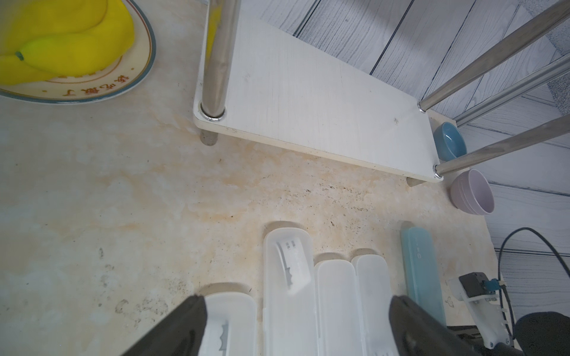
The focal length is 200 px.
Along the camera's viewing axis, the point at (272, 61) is 30.3 cm out.
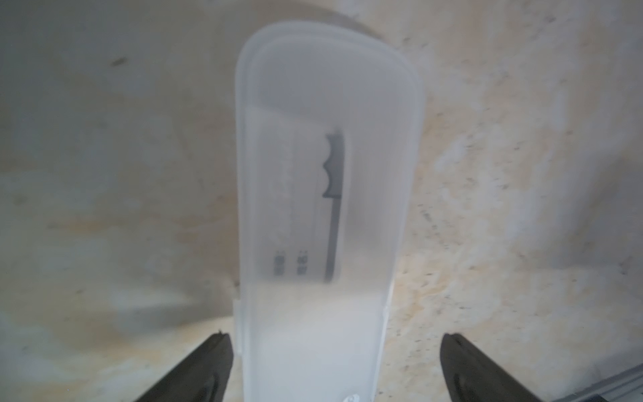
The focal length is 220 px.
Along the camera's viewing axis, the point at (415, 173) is 11.7 cm out.
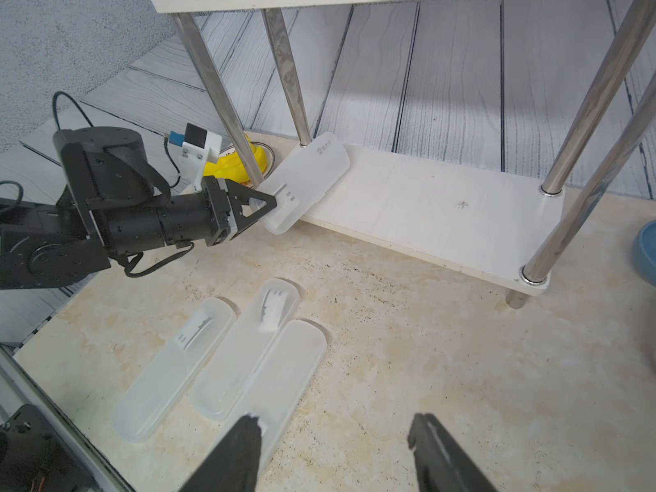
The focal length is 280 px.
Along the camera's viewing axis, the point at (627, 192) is 45.8 cm out.
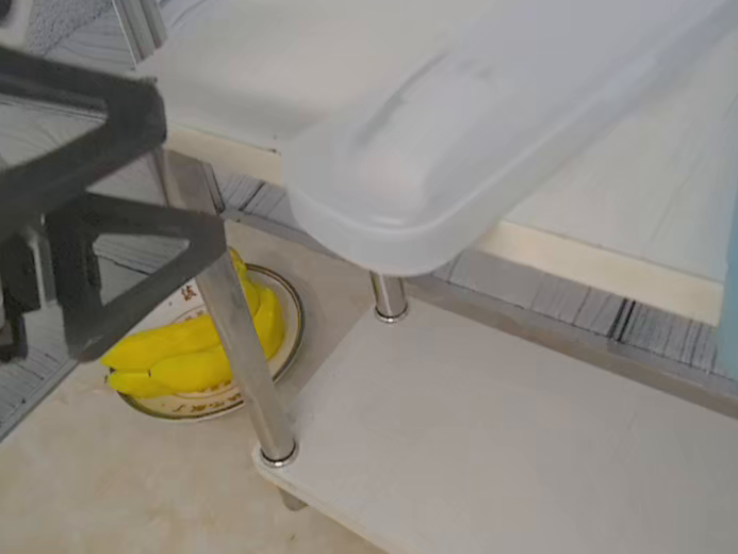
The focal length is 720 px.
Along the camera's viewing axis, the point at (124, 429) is 64.7 cm out.
